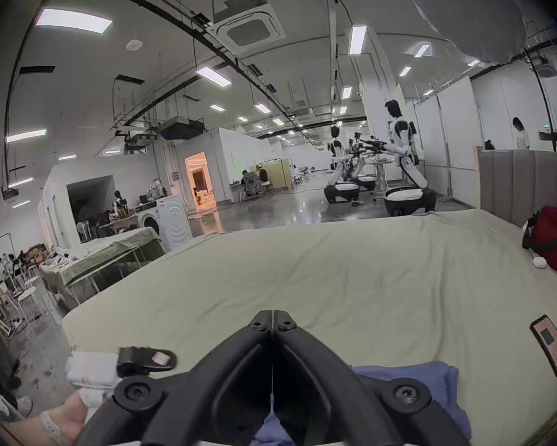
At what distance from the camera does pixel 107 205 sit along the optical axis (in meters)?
5.347

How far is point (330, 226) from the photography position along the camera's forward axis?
107.0 cm

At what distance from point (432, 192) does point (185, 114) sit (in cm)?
874.7

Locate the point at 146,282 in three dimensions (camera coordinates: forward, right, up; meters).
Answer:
(0.755, -0.619, -0.273)

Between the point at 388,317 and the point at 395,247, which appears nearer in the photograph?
the point at 388,317

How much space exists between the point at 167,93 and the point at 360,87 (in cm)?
564.2

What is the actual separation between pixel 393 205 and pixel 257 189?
5.477m

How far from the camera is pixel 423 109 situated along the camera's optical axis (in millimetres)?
2673

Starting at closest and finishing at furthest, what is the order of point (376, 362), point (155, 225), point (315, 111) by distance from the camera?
point (376, 362)
point (155, 225)
point (315, 111)

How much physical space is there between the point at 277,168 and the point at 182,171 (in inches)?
161.44

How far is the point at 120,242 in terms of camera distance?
4.799ft

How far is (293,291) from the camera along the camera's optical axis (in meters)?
0.540

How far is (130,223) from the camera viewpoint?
105.09 inches

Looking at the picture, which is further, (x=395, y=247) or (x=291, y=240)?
(x=291, y=240)

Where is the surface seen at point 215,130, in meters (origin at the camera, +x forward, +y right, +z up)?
(6.745, -2.406, 3.568)

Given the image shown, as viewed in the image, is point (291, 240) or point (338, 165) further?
point (338, 165)

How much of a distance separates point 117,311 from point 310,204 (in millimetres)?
4304

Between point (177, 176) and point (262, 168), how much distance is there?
371.2cm

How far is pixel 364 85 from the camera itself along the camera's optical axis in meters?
4.609

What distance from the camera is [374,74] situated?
4.373m

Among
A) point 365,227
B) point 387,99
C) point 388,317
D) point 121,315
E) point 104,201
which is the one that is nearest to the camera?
point 388,317

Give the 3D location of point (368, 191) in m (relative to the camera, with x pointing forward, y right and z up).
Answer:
(4.444, 2.209, 0.787)

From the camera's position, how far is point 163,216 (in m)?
2.512
